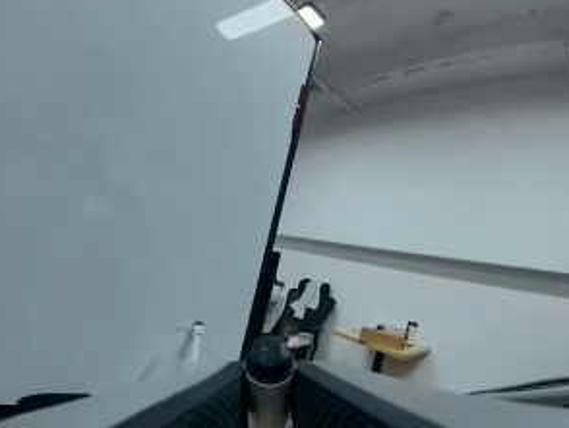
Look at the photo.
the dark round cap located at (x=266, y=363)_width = 2 cm
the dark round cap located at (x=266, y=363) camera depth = 10 cm
